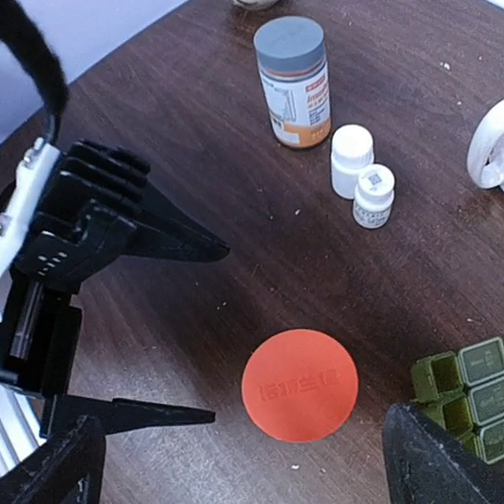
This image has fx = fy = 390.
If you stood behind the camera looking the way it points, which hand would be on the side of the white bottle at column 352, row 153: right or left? right
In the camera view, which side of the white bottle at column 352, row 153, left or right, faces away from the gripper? right
